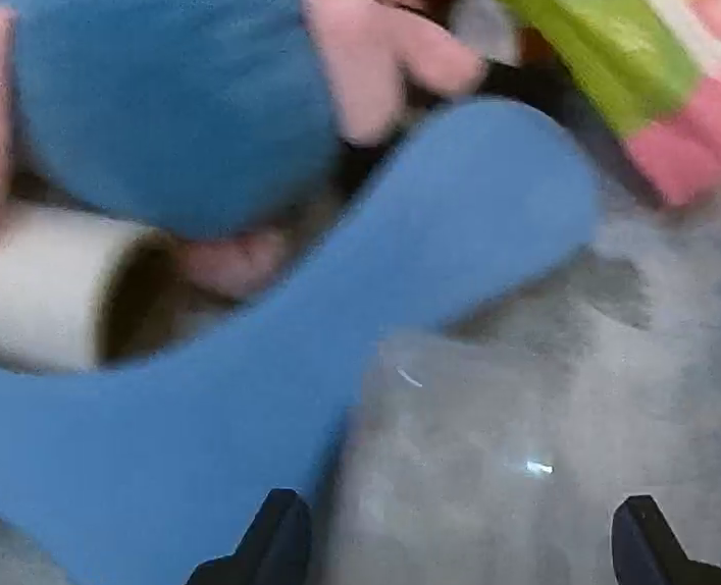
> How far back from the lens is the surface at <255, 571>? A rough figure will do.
Roughly 9 cm.
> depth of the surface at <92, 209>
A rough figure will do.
The camera is 15 cm from the surface at <92, 209>.
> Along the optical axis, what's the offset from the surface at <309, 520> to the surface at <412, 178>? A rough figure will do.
Depth difference is 3 cm.
